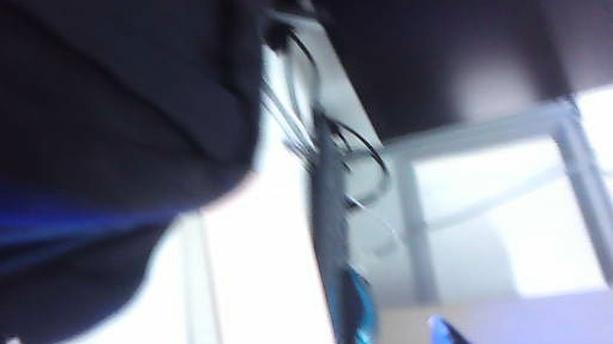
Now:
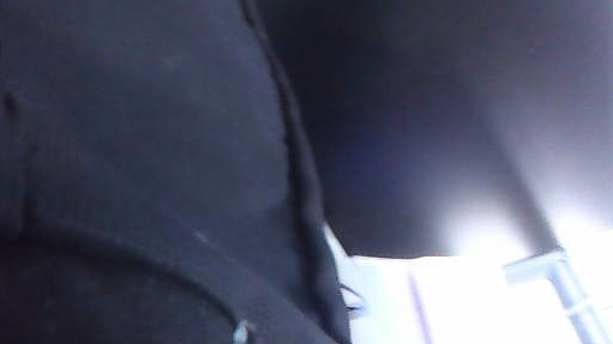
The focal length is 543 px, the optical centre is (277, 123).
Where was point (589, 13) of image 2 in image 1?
out of view
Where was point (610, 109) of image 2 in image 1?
out of view
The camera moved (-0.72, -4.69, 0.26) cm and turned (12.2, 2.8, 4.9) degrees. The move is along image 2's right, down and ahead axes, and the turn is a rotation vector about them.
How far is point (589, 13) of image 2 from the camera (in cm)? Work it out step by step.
Same point in image 1: out of view, so can't triangulate
Estimated depth ≈ 44.7 cm
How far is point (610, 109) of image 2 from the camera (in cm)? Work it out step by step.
Same point in image 1: out of view, so can't triangulate
Estimated depth ≈ 53.2 cm
